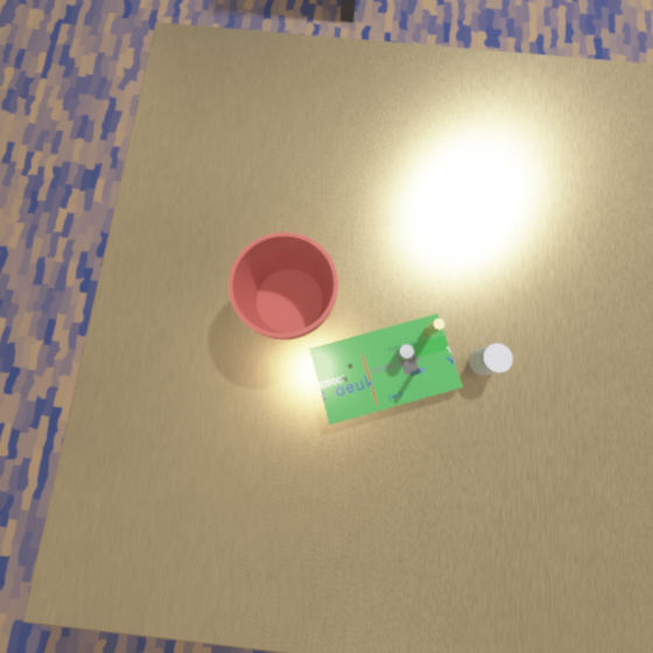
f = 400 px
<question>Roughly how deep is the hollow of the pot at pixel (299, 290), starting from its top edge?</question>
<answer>6.4 centimeters</answer>
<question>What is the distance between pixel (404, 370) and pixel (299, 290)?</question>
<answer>14.4 centimeters</answer>
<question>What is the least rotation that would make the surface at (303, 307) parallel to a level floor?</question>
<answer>0 deg</answer>
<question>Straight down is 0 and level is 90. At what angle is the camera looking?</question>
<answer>11 deg</answer>
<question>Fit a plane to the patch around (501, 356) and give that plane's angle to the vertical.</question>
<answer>90 deg</answer>
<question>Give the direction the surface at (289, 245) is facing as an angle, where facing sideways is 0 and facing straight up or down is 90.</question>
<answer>6 deg</answer>
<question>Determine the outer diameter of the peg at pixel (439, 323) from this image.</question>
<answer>1.0 centimeters</answer>
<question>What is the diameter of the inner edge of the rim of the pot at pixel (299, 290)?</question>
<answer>9.7 centimeters</answer>
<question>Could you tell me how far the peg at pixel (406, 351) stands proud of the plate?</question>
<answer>2.6 centimeters</answer>
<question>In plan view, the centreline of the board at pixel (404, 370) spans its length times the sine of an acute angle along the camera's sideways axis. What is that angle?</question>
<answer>75 deg</answer>
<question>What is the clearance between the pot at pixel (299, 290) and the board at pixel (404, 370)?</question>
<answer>1.5 centimeters</answer>
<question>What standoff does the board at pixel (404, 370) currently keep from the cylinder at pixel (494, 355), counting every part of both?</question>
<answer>2.1 centimeters</answer>
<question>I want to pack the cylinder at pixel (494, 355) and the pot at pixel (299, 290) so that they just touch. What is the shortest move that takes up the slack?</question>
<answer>15.7 centimeters</answer>
